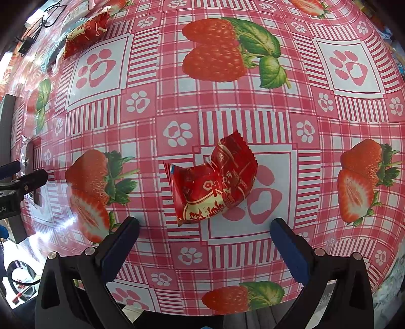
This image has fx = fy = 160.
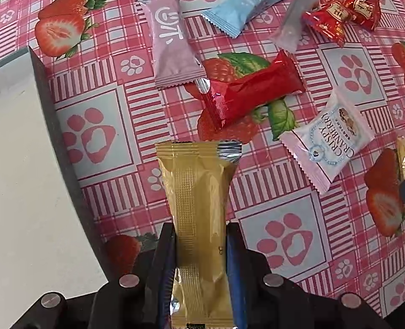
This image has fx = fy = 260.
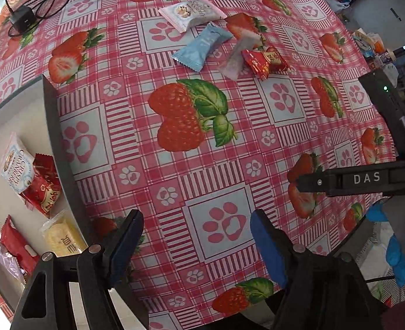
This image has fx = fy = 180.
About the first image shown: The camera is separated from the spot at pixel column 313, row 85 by 116 mm.
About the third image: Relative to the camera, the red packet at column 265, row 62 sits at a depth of 174 mm.
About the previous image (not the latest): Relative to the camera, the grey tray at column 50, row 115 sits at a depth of 159 mm.
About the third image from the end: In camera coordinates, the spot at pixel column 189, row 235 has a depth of 134 mm.
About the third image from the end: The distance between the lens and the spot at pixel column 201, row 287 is 140 mm.
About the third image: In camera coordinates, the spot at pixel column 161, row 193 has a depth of 164 mm.
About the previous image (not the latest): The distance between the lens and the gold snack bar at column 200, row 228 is 112 mm.
